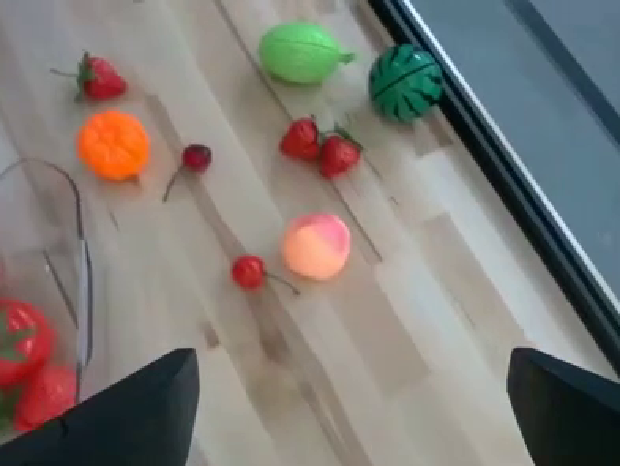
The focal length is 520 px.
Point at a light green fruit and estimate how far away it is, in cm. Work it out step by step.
Location: (302, 56)
Edge pixels: (259, 52), (351, 52)
Size in pixels = 351 - 259 = 92 px
True size: about 7.8 cm
Depth = focal length * true size / size in pixels = 520 * 7.8 / 92 = 44.1 cm
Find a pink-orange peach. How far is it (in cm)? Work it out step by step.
Location: (316, 239)
Edge pixels: (283, 247), (349, 247)
Size in pixels = 349 - 283 = 66 px
True size: about 4.8 cm
Depth = focal length * true size / size in pixels = 520 * 4.8 / 66 = 37.8 cm
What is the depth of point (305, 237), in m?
0.369
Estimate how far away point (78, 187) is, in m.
0.405
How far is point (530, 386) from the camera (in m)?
0.099
